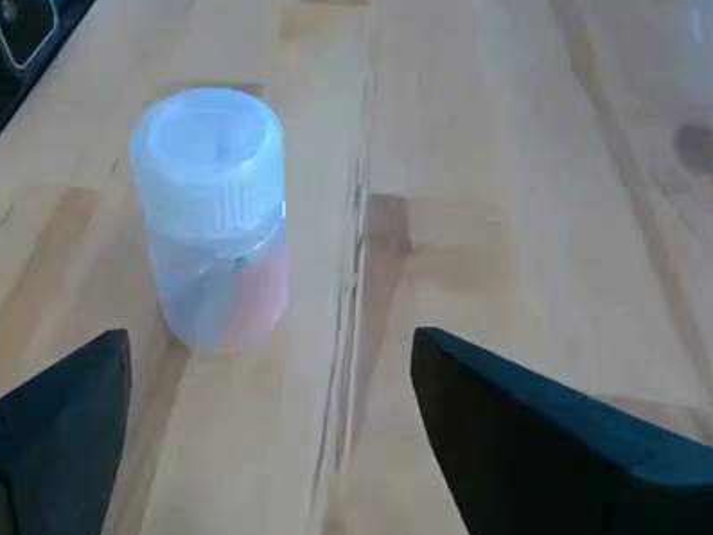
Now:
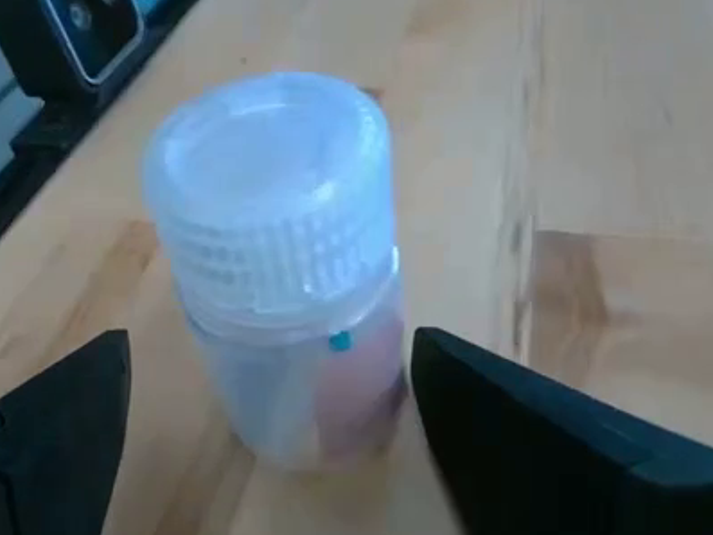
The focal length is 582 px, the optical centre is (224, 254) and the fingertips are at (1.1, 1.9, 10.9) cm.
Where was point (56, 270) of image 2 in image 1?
[8, 230]
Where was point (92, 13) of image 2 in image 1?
[17, 6]
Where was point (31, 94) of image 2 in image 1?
out of view
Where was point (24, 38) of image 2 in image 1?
out of view
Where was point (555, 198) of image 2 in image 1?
[383, 169]
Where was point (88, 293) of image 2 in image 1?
[39, 248]
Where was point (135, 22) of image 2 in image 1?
[51, 15]
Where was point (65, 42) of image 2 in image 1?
out of view
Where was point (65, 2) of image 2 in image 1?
out of view
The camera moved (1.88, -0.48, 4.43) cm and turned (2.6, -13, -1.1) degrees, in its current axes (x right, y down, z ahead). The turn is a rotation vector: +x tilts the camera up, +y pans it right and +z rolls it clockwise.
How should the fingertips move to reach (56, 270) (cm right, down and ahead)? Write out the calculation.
Match in image 1: (8, 230)
Lens distortion: small
With the camera's turn undone = (8, 230) rotated by (-2.6, 13, 1.1) degrees = (149, 254)
Disparity in x = 149 − 56 = 93 px
Pixels from centre = 149 − 224 = -75 px
Depth = (focal length × move right − pixels from centre × move ahead) ÷ disparity = (582 × 1.88 − (-75) × 4.43) ÷ 93 = (1094.16 − (-332.25)) ÷ 93 = 1426.41 ÷ 93 = 15.3 cm
Right of the camera = (x − centre x) × depth ÷ focal length = (56 − 224) × 15.3 ÷ 582 = -4.4 cm
Down from the camera = (y − centre y) × depth ÷ focal length = (270 − 254) × 15.3 ÷ 582 = 0.4 cm
Offset = (right, down, depth) − fingertips = (-4.4, 0.4, 15.3) − (1.1, 1.9, 10.9) = (-5.5, -1.5, 4.4) cm
Between the fingers? no
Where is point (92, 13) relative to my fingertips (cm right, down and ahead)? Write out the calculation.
Match in image 1: (17, 6)
Lens distortion: small
With the camera's turn undone = (17, 6) rotated by (-2.6, 13, 1.1) degrees = (163, 46)
Disparity in x = 163 − 92 = 71 px
Pixels from centre = 163 − 224 = -61 px
Depth = (focal length × move right − pixels from centre × move ahead) ÷ disparity = (582 × 1.88 − (-61) × 4.43) ÷ 71 = (1094.16 − (-270.23)) ÷ 71 = 1364.39 ÷ 71 = 19.2 cm
Right of the camera = (x − centre x) × depth ÷ focal length = (92 − 224) × 19.2 ÷ 582 = -4.4 cm
Down from the camera = (y − centre y) × depth ÷ focal length = (13 − 254) × 19.2 ÷ 582 = -8.0 cm
Offset = (right, down, depth) − fingertips = (-4.4, -8.0, 19.2) − (1.1, 1.9, 10.9) = (-5.5, -9.9, 8.3) cm
Between the fingers? no
